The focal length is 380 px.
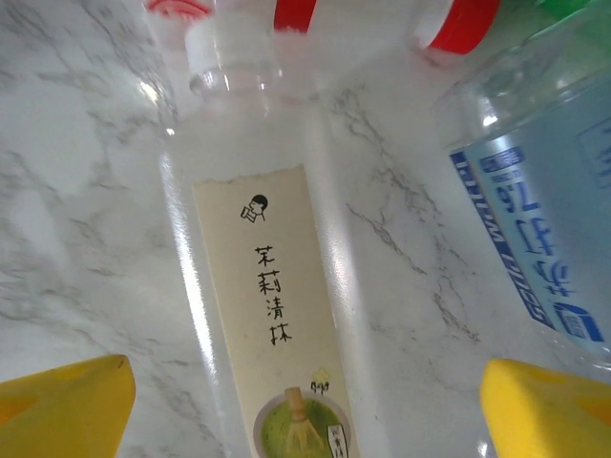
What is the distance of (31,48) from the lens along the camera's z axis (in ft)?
0.535

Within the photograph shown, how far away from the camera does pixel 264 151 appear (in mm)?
163

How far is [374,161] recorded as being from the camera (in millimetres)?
161

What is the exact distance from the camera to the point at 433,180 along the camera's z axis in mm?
160

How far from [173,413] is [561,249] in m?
0.174

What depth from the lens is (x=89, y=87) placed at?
6.44 inches

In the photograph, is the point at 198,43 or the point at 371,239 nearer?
the point at 198,43

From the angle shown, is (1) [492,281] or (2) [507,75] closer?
(2) [507,75]

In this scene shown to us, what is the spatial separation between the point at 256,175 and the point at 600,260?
12.2cm

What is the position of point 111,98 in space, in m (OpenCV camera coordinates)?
(-0.085, -0.059, 0.164)

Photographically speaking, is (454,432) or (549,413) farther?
(454,432)

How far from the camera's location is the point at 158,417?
177 millimetres

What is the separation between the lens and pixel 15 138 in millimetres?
167

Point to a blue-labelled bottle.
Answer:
[535,219]

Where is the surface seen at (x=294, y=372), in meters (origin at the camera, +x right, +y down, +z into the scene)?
(-0.004, 0.049, 0.131)

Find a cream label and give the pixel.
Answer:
[278,316]

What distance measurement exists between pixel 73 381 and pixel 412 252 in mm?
131

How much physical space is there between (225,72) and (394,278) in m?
0.108

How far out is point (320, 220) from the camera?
164 mm
